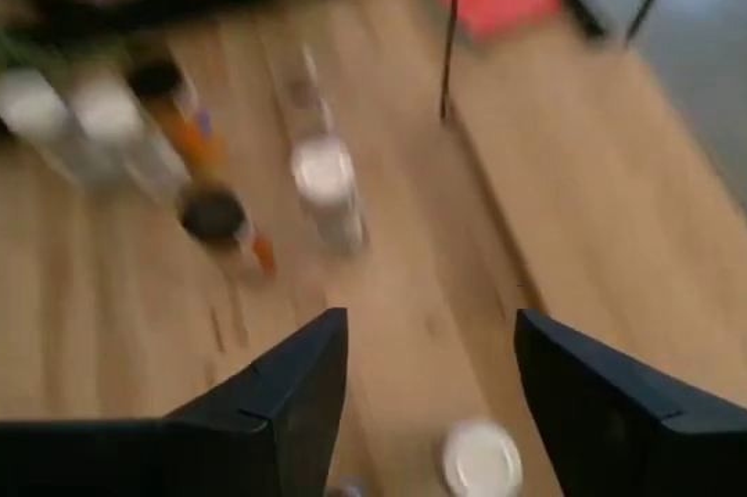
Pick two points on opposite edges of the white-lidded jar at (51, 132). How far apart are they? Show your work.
Real span ≈ 4.1 cm
Edge pixels: (35, 147), (71, 116)
Apparent span = sqrt((71 - 35)^2 + (147 - 116)^2) = 48 px
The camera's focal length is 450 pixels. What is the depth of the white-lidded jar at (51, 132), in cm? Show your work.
Distance = focal length * real span / apparent span = 450 * 4.1 / 48 = 38.4 cm
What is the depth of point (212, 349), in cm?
38.6
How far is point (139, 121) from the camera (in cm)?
37.3
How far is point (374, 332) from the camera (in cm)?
39.1
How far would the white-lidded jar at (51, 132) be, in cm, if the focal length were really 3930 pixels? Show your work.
Distance = focal length * real span / apparent span = 3930 * 4.1 / 48 = 335.7 cm
